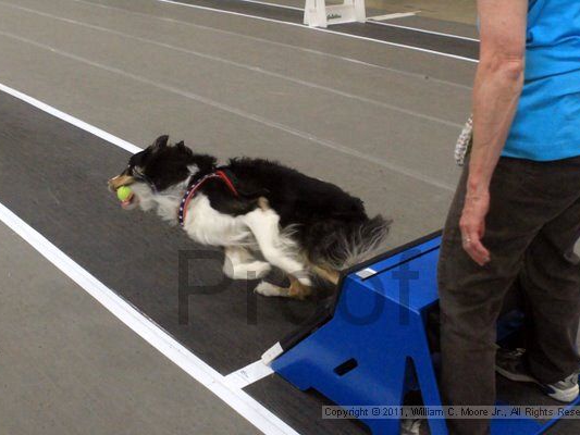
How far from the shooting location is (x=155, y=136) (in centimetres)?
549

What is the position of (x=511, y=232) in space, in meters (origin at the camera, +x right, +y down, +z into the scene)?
(0.64, 0.04, 1.82)

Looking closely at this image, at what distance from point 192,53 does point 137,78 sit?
4.03ft

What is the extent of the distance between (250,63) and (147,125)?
240 centimetres

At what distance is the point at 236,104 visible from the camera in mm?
6321

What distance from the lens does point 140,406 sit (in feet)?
8.50

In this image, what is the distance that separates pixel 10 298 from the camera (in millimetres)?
3285

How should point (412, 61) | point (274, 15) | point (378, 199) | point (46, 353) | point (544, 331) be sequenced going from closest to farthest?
1. point (544, 331)
2. point (46, 353)
3. point (378, 199)
4. point (412, 61)
5. point (274, 15)

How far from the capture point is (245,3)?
11600 millimetres

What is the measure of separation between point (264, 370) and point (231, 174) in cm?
93

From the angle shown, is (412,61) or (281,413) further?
(412,61)

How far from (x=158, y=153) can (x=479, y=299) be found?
191 centimetres

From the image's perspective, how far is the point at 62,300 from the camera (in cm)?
328

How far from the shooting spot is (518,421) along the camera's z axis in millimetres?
2390

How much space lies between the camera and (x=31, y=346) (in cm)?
294

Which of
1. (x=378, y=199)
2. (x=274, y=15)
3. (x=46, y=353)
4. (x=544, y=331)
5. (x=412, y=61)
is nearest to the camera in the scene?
(x=544, y=331)

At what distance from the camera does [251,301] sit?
330cm

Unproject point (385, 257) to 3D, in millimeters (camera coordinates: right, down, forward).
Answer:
(386, 160, 2554)

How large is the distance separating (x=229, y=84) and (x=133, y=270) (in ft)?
12.7

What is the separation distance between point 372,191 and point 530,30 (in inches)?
112

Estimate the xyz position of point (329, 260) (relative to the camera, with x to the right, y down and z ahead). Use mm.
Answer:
(182, 200, 2948)

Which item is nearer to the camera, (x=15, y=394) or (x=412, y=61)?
(x=15, y=394)

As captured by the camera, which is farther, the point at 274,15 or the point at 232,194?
the point at 274,15
